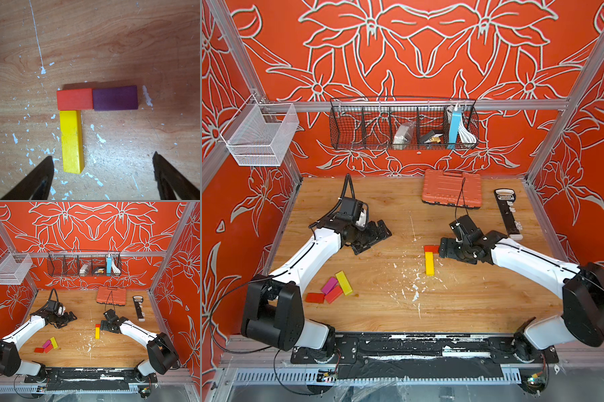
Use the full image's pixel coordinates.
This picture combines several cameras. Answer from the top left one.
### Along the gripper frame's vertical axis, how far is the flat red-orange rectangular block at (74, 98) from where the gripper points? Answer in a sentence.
The gripper's vertical error to the flat red-orange rectangular block at (74, 98), expressed in its own frame, is 1.3 cm up.

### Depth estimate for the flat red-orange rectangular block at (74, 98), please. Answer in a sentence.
From the lens, the flat red-orange rectangular block at (74, 98) is about 16.6 cm away.

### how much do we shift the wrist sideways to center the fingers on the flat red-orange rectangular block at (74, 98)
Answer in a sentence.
Centering the tool tip on the flat red-orange rectangular block at (74, 98) calls for a sideways translation of 4.4 cm left.

